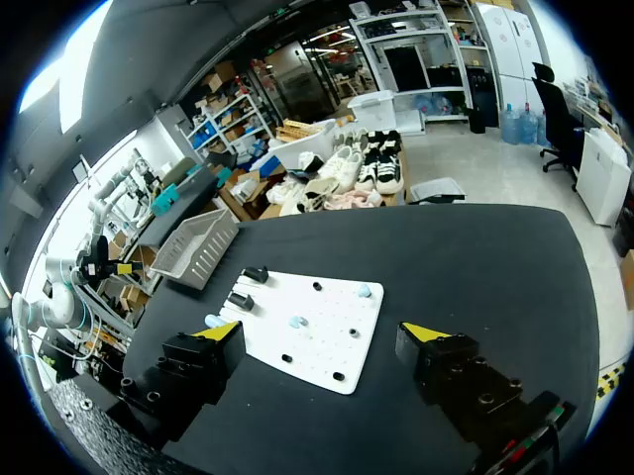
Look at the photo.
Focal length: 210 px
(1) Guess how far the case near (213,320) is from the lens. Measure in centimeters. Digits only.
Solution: 30.0
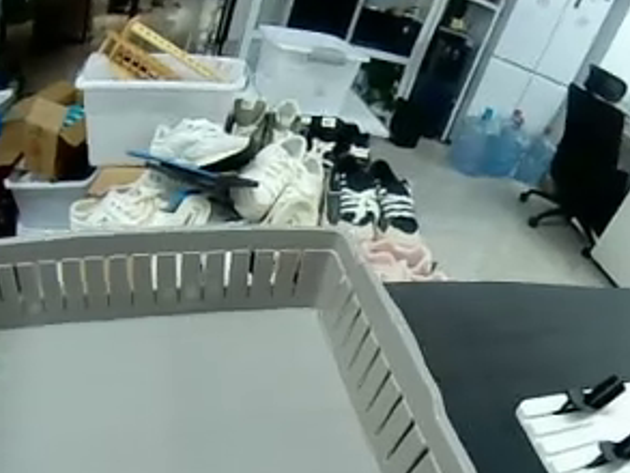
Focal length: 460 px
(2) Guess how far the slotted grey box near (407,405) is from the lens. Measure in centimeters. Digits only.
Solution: 26.4
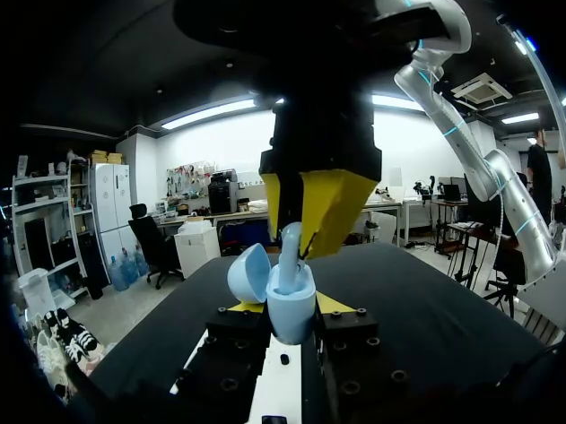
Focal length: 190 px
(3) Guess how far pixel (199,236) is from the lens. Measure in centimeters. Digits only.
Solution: 199.9
